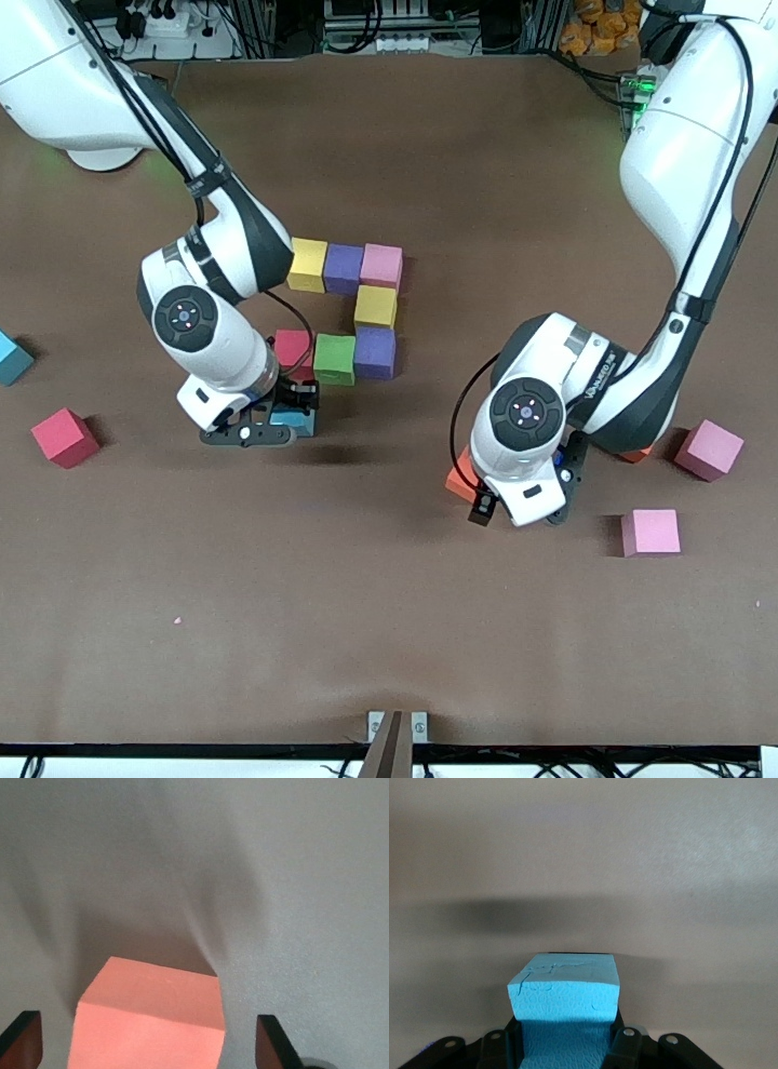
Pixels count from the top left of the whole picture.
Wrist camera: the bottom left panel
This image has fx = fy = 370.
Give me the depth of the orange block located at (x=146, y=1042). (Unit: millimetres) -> Roughly 149mm.
